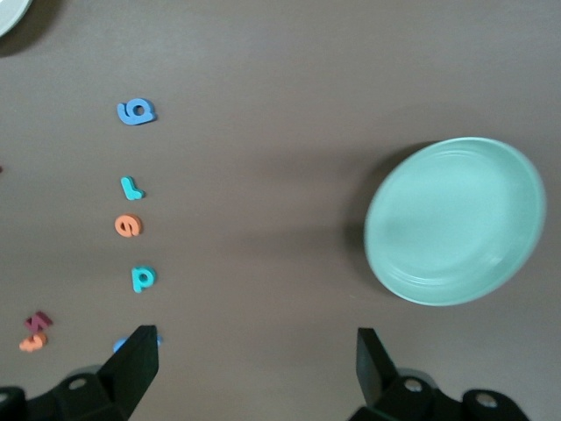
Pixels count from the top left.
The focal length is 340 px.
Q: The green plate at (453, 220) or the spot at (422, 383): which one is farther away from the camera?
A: the green plate at (453, 220)
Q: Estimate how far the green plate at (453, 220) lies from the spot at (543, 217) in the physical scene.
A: 11.2 centimeters
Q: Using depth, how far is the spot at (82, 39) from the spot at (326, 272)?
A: 35.4 centimeters
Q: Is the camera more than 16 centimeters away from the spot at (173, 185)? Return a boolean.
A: true
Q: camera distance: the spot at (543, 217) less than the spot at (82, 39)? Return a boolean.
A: false
